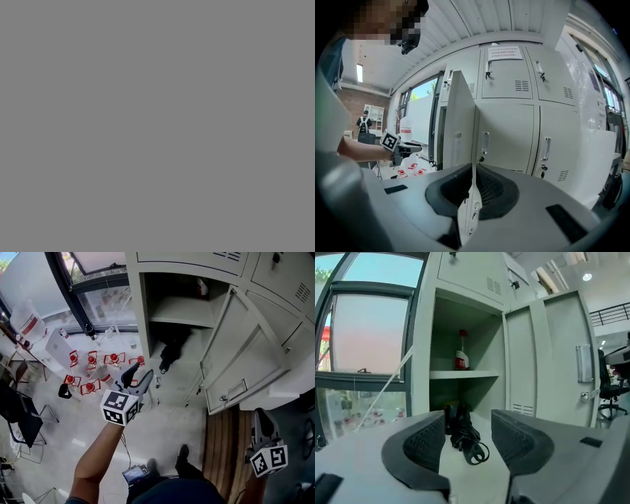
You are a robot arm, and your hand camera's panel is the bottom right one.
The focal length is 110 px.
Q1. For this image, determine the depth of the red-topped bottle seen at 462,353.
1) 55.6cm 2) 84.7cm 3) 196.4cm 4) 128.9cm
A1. 1)

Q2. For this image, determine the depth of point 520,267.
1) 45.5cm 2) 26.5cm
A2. 1)

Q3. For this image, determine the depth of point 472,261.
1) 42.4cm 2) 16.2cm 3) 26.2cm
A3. 3)

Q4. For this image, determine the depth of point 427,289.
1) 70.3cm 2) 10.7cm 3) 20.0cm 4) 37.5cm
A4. 3)

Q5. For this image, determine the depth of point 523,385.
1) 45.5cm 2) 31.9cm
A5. 2)

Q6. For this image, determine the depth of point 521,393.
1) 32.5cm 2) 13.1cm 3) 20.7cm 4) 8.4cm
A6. 1)

